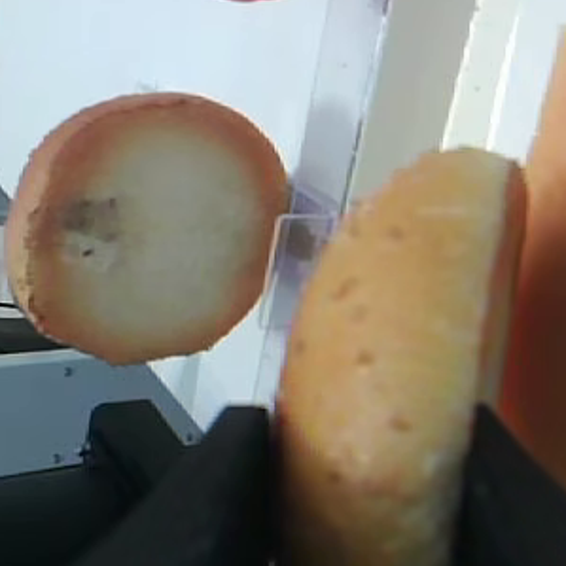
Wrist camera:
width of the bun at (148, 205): 8.6 cm
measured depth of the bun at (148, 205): 29.3 cm
